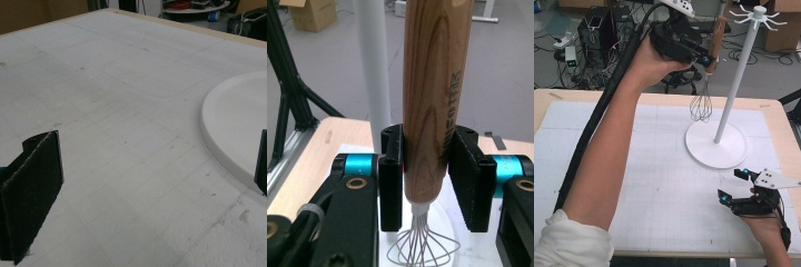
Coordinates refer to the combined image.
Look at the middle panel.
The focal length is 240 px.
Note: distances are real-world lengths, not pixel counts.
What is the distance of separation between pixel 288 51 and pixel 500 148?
106.9cm

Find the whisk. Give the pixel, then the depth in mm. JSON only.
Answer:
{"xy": [434, 104], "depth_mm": 80}

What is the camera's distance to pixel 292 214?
45.6cm

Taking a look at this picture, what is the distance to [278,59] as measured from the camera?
1147 millimetres

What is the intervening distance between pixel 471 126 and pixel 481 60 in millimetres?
845

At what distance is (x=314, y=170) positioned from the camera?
52.9 centimetres

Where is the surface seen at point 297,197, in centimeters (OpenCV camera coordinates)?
(-20.5, 12.8, 48.2)

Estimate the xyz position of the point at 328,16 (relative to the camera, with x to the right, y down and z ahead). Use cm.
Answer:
(-72.9, -119.5, 245.8)

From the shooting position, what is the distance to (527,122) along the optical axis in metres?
1.541

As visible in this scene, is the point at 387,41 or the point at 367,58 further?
the point at 387,41

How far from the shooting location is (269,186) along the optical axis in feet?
3.890

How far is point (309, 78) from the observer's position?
1.852 m

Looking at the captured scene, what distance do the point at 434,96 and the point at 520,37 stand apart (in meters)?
2.783

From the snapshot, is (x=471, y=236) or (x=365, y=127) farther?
(x=365, y=127)

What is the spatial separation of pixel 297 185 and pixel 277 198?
0.143 ft

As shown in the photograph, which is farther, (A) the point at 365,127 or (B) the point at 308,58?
(B) the point at 308,58

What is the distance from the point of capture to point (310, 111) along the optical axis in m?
1.445

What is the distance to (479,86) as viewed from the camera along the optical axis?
1.818 metres
